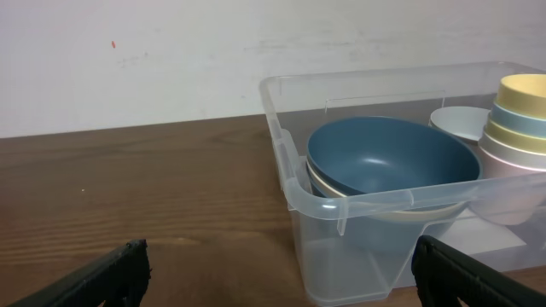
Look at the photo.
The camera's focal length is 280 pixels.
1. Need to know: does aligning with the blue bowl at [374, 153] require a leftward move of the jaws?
No.
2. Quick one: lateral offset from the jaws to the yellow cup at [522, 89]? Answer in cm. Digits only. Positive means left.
-23.1
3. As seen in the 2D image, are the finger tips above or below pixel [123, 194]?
Below.
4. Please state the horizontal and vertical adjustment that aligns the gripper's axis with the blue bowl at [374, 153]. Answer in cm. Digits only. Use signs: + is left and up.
(-12.5, -8.2)
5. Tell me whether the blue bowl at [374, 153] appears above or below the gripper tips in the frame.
Above.
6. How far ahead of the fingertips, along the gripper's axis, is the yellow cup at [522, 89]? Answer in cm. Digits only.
18.7
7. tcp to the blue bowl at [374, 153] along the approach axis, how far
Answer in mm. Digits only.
246
